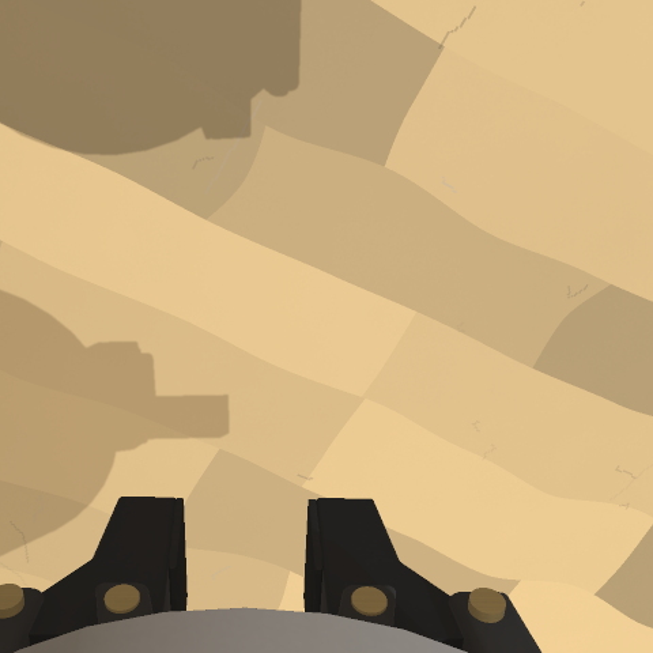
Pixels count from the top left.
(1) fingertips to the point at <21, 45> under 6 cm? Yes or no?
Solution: No.
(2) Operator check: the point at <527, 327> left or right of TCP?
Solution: right
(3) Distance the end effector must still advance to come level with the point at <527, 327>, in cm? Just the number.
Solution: 10.0
